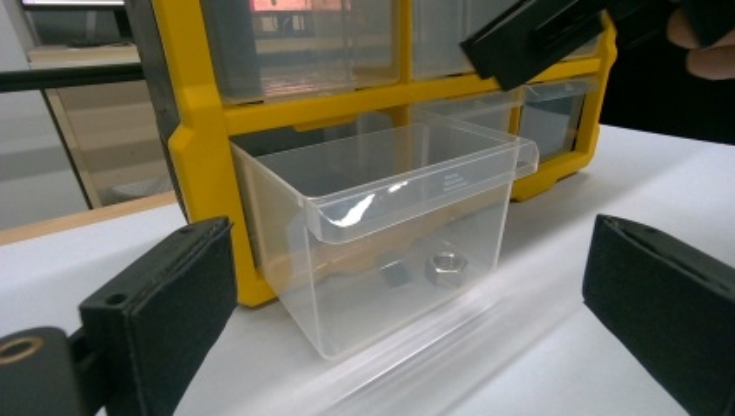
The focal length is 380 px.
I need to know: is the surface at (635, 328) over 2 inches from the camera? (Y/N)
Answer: Y
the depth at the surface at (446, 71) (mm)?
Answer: 261 millimetres
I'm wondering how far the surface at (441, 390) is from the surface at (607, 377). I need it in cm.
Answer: 8.1 centimetres
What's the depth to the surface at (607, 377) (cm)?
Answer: 17.8 centimetres
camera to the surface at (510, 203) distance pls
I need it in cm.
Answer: 35.2 centimetres
